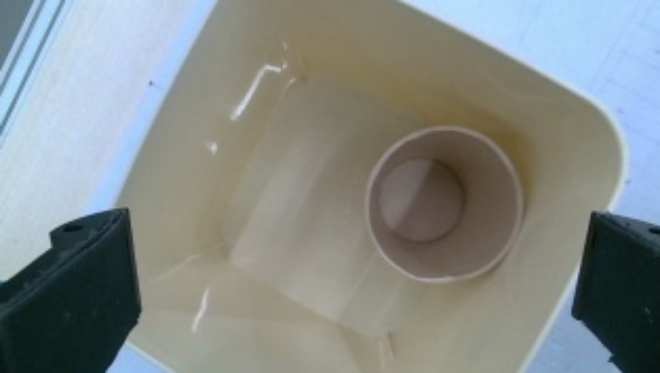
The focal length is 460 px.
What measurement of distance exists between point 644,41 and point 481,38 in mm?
202

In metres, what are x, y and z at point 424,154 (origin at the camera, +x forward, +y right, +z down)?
(0.280, 0.057, -0.019)

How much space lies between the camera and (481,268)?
0.217 meters

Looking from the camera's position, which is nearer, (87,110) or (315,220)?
(315,220)

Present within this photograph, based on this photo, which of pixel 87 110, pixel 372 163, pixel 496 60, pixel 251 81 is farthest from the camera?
pixel 87 110

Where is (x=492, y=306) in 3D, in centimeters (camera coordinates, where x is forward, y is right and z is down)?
(20.0, 7.1, 5.3)

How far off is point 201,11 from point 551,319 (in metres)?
0.280

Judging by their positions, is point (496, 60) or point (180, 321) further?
point (180, 321)

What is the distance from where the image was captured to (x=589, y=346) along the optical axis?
0.295m

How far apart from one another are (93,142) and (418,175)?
0.230m

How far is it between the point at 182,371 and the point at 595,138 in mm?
169

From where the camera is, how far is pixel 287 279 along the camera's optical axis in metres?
0.303

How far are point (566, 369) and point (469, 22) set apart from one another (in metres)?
0.233

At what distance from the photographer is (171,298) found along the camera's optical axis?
0.208m

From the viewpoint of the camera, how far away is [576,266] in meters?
0.156

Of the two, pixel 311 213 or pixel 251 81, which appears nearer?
pixel 251 81

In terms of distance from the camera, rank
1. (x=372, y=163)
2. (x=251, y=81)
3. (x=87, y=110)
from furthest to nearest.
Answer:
1. (x=87, y=110)
2. (x=372, y=163)
3. (x=251, y=81)

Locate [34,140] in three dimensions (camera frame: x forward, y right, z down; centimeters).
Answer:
(33.1, -22.0, -3.4)

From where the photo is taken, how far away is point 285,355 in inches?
8.75

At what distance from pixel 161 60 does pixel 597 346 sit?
0.348 metres

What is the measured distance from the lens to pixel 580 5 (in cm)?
29.7

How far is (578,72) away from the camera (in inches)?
11.67

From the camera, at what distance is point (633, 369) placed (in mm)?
84
